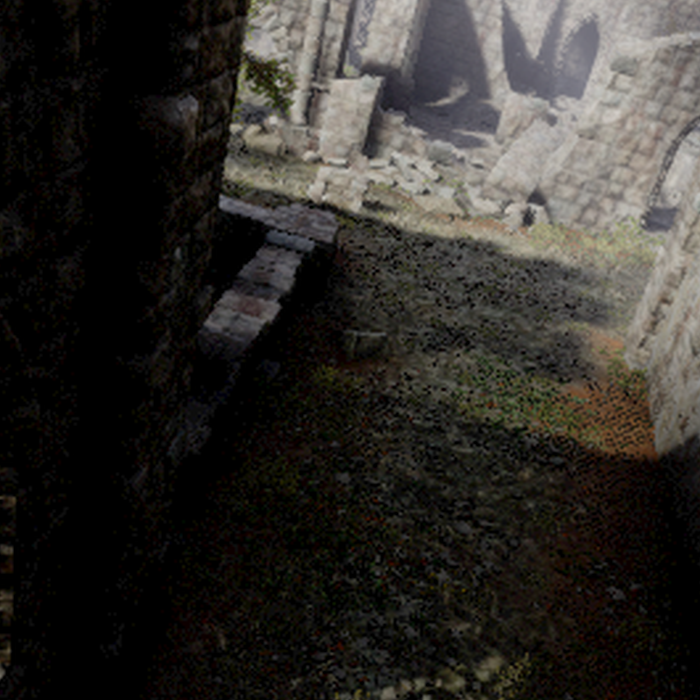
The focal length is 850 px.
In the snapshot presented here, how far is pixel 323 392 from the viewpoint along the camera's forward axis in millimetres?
12966

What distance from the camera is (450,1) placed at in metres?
32.3

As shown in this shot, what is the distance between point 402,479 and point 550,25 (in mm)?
35282

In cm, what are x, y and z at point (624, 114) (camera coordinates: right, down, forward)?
(768, -651, 2328)

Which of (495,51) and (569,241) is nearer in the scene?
(569,241)

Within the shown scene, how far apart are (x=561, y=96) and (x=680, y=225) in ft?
94.8

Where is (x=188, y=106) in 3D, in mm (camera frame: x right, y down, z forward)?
(-885, -1357, 4798)

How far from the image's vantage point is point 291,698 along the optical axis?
767 centimetres

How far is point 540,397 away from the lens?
14328 millimetres

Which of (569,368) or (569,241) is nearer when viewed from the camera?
(569,368)

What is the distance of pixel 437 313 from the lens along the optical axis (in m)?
16.8

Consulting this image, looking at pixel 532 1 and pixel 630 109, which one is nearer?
pixel 630 109

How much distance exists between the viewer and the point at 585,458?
12.9m

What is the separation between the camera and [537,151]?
1018 inches

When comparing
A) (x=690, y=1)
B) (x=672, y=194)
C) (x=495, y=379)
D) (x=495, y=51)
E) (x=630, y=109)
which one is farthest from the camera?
(x=690, y=1)

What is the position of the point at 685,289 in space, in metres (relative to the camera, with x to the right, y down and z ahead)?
(6.10, -1.10, 15.07)

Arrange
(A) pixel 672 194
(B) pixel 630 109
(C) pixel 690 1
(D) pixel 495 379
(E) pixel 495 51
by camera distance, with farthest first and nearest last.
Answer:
1. (C) pixel 690 1
2. (E) pixel 495 51
3. (A) pixel 672 194
4. (B) pixel 630 109
5. (D) pixel 495 379

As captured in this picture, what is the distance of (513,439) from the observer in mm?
12935

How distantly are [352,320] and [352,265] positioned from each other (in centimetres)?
283

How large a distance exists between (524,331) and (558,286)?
3.52 m

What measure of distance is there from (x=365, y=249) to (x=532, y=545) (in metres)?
10.0

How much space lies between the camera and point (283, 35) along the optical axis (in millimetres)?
24164

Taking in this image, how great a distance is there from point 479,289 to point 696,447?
7.63 meters
